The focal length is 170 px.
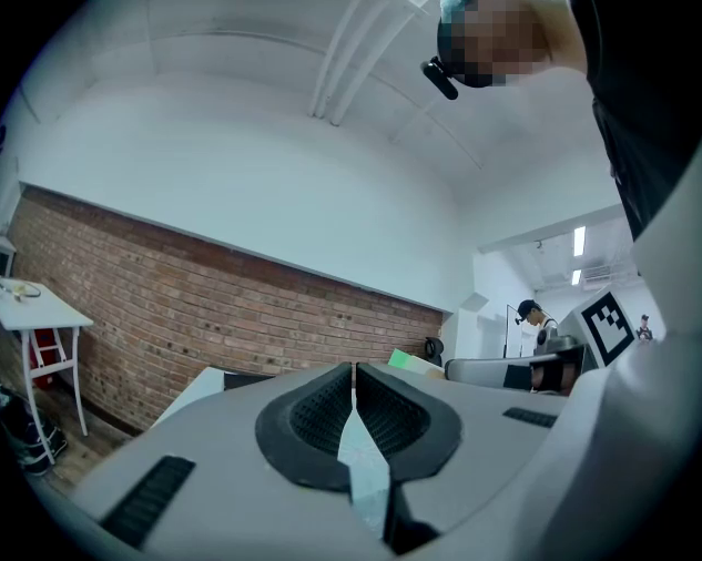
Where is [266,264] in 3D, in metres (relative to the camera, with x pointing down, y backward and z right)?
(-0.097, -0.941, -0.506)

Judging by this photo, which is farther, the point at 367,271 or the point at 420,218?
the point at 420,218

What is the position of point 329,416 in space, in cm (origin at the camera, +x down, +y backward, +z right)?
(7.7, -7.9, -1.2)

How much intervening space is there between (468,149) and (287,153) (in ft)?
6.356

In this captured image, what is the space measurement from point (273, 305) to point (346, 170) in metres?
1.104

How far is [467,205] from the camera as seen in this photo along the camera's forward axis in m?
1.744

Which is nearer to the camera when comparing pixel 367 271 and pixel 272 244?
pixel 272 244

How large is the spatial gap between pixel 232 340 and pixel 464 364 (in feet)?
3.427

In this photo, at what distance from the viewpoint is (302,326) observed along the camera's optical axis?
0.984 m

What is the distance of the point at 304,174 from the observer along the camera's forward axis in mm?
988

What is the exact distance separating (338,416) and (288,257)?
0.884 meters

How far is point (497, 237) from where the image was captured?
4.342ft

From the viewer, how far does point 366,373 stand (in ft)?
0.311

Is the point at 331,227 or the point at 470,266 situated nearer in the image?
the point at 331,227

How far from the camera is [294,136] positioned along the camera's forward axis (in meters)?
0.991

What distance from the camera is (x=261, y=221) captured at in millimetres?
832

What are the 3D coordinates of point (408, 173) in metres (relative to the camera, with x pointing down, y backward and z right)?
(-1.111, -1.509, 0.594)

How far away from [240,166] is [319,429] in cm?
125.6

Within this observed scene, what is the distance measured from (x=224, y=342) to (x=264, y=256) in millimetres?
531

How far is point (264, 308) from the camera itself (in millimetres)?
902

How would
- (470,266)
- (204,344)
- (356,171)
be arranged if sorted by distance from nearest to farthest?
(204,344)
(356,171)
(470,266)

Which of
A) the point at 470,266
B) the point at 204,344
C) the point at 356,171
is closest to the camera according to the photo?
the point at 204,344

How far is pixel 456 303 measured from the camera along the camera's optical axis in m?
1.482
